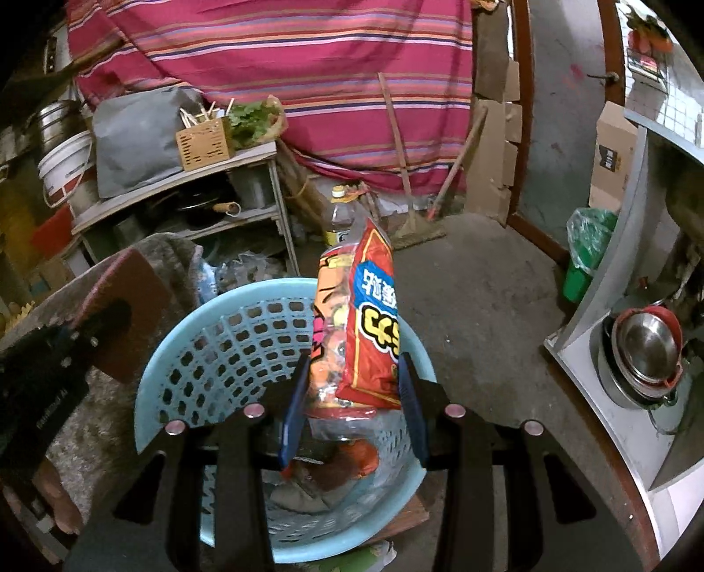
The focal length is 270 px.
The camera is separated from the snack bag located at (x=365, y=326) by 12 cm.
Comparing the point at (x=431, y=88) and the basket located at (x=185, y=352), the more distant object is the point at (x=431, y=88).
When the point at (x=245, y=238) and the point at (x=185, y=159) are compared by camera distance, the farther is the point at (x=245, y=238).
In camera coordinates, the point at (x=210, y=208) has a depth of 72 cm.
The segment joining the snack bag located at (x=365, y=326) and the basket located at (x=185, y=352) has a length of 21 cm.
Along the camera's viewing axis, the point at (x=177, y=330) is 22 cm out.
